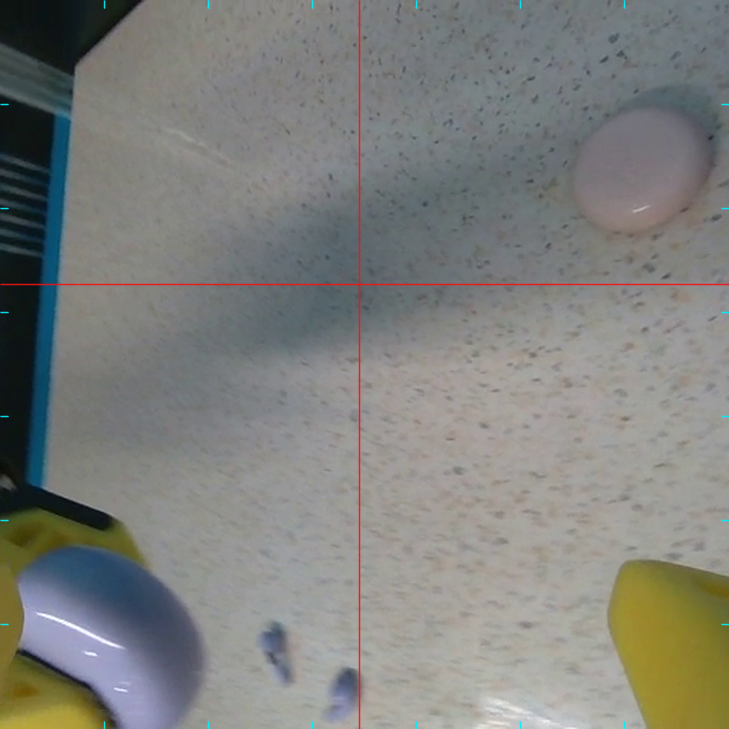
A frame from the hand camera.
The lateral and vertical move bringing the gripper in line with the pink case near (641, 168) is 5.0 in to the right and 1.6 in up.
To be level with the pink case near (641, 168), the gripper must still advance 6.7 in.
